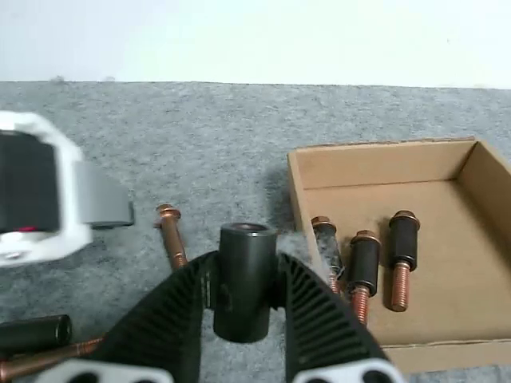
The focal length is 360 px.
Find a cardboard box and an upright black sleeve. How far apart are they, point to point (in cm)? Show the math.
Cardboard box: at (375, 164), depth ≈ 28.3 cm
Upright black sleeve: at (243, 283), depth ≈ 11.7 cm
Offset in the image plane ≈ 10.7 cm
Depth offset = 28.3 - 11.7 = 16.6 cm
Distance = √(offset in the image plane² + depth offset²) = √(10.7² + 16.6²) = 19.7 cm
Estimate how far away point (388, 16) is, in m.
0.386
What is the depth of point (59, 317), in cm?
19.7
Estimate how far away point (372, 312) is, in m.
0.214
